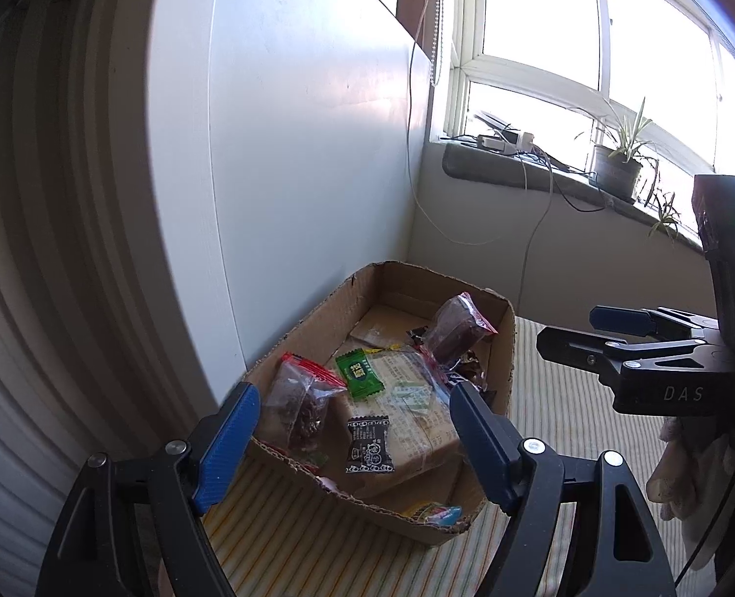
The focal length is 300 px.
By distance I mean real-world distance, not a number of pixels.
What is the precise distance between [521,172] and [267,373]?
653mm

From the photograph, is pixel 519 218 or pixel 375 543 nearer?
pixel 375 543

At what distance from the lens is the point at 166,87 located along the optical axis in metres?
0.076

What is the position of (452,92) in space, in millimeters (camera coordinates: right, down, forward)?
(386, -913, 1077)

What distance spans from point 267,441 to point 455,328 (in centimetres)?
17.1

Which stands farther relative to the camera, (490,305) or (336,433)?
(490,305)

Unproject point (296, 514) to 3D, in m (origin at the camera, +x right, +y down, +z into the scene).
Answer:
(-0.048, 0.148, 0.165)

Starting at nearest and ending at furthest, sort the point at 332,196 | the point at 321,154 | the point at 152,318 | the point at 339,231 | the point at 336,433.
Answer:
1. the point at 152,318
2. the point at 336,433
3. the point at 321,154
4. the point at 332,196
5. the point at 339,231

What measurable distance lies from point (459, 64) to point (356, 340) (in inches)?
52.82

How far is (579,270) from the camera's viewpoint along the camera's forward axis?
612mm

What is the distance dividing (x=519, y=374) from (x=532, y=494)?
0.287 metres

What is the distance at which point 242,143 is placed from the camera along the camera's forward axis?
0.141m

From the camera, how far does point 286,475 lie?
0.172m

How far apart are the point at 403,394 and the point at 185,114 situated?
221 mm

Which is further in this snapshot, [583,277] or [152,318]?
[583,277]

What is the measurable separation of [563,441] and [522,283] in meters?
0.533

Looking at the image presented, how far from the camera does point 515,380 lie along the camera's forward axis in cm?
29.5

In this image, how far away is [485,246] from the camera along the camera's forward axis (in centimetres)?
68.7

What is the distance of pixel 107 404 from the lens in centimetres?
19.0

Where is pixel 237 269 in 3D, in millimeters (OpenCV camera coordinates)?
(-78, -18, 170)

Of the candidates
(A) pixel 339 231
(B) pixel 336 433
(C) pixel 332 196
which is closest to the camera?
(B) pixel 336 433

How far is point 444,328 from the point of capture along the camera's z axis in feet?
0.824

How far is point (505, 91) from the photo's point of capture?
103.4 cm
